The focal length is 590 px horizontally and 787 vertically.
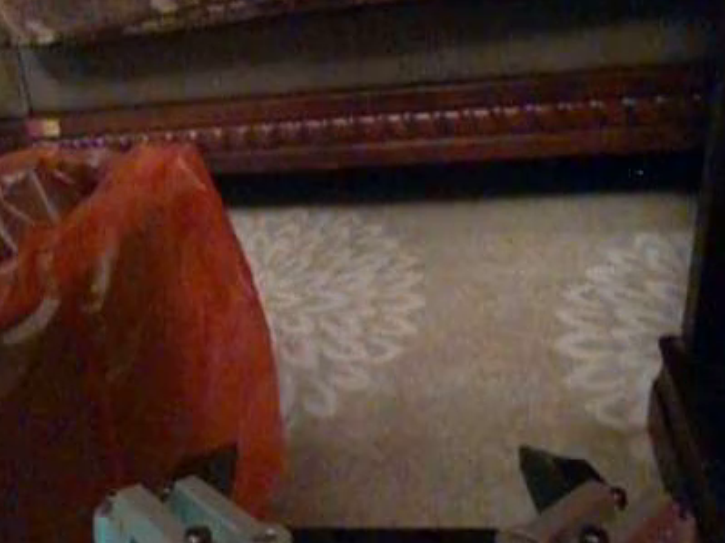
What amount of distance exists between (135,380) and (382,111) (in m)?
0.597

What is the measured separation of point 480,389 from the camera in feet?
2.020

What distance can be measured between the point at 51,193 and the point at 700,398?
19.30 inches

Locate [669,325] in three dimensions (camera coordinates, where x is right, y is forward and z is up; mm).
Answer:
(336, 655, -45)

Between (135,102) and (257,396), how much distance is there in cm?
65.6

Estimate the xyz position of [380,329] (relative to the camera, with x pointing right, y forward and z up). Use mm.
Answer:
(21, 714, -52)

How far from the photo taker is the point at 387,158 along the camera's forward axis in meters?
0.859

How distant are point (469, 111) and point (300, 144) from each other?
0.245 metres

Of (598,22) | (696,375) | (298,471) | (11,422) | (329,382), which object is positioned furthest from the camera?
(598,22)

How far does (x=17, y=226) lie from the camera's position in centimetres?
39.2

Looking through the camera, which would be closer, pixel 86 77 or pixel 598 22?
pixel 598 22

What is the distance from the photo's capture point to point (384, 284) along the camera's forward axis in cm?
78.7

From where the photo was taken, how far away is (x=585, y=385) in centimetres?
60.4

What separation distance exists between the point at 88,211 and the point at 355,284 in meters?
0.515

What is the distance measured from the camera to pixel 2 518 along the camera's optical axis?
268 millimetres

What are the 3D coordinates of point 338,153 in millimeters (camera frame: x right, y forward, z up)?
(-35, 863, 130)

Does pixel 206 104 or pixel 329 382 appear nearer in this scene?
pixel 329 382

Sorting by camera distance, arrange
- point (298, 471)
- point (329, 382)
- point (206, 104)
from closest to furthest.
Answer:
point (298, 471) < point (329, 382) < point (206, 104)

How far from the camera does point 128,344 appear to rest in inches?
11.61

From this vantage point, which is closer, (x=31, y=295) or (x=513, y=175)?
(x=31, y=295)

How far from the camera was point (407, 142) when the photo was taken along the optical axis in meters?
0.839

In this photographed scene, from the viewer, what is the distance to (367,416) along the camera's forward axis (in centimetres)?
60.7

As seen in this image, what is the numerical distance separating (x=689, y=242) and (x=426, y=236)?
345 mm
